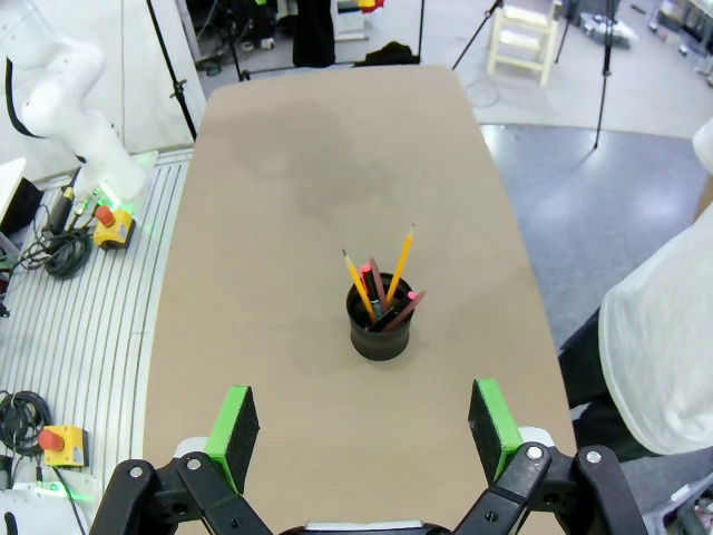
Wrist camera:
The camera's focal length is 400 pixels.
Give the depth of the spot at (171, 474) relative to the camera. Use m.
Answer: Approximately 0.099 m
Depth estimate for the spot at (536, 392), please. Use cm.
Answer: Approximately 50.7 cm
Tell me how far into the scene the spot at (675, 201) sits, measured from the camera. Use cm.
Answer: Approximately 185.1 cm
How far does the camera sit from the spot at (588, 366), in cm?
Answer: Approximately 71.8 cm
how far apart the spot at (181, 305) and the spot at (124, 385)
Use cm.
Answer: Approximately 24.3 cm
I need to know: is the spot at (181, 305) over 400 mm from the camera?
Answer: Yes
